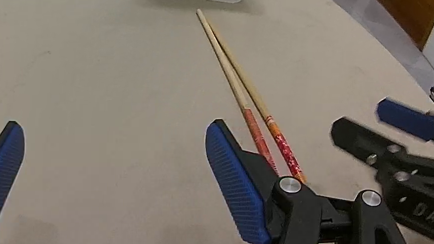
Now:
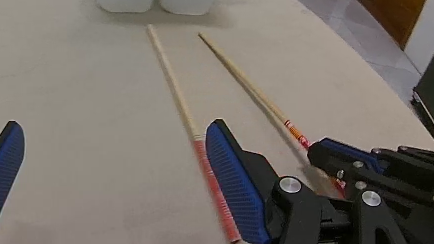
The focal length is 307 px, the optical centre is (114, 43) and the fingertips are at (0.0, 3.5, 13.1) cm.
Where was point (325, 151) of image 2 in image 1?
[354, 131]
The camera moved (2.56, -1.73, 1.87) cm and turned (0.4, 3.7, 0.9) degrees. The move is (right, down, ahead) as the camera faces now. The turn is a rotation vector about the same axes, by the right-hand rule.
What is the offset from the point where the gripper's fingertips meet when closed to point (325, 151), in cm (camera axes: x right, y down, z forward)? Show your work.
Match in image 1: (354, 131)
Lens distortion: too large to triangulate
Estimated depth: about 16.2 cm
Right of the camera: about 14.2 cm
Down from the camera: about 7.3 cm
Offset = (right, down, depth) - fingertips = (14.2, 7.3, 16.2) - (0.0, 3.5, 13.1) = (14.2, 3.8, 3.1) cm
Between the fingers? no
